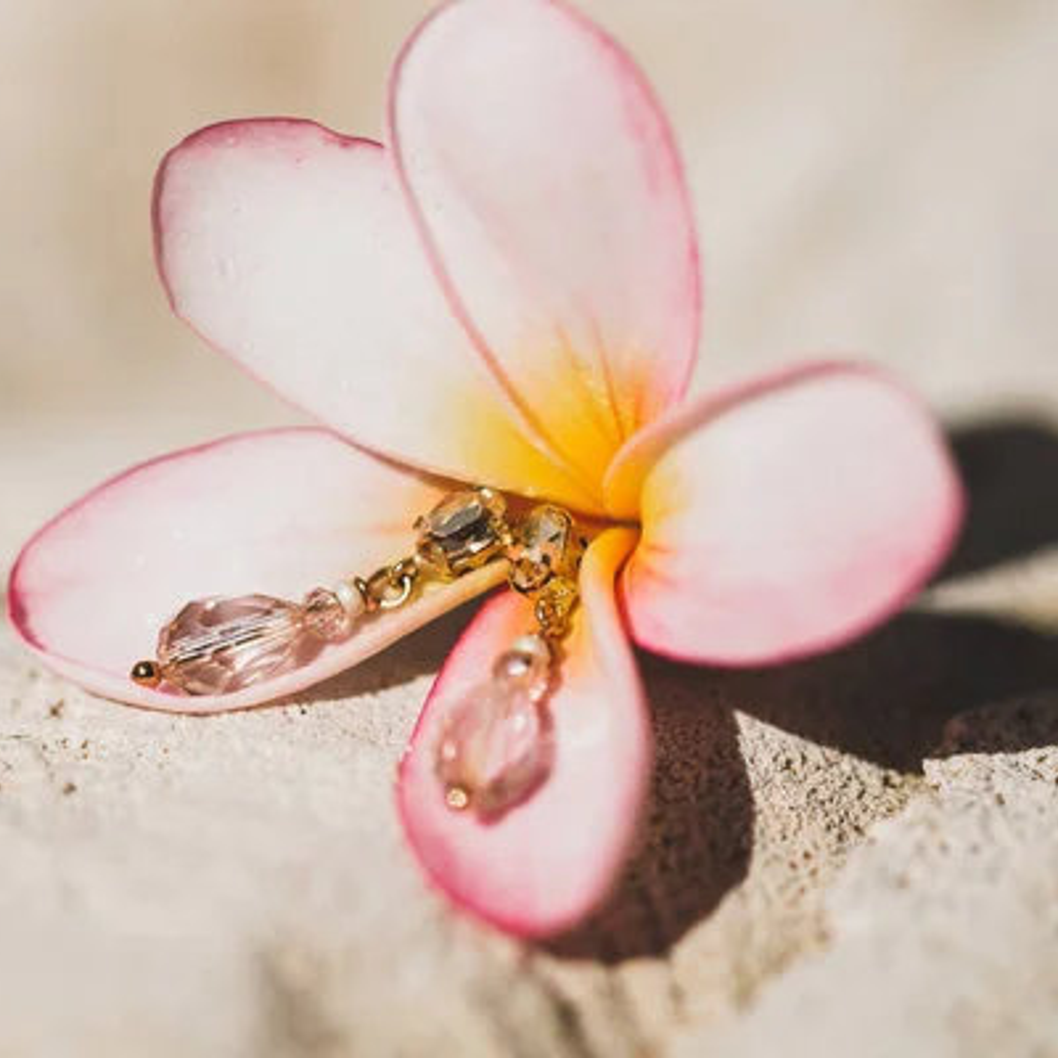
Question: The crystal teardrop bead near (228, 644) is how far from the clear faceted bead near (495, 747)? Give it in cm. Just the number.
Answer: 2.4

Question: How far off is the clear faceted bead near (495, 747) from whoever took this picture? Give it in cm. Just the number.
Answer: 14.6

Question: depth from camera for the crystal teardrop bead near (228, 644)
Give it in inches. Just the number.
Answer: 6.2

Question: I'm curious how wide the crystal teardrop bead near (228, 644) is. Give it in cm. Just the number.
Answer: 0.7

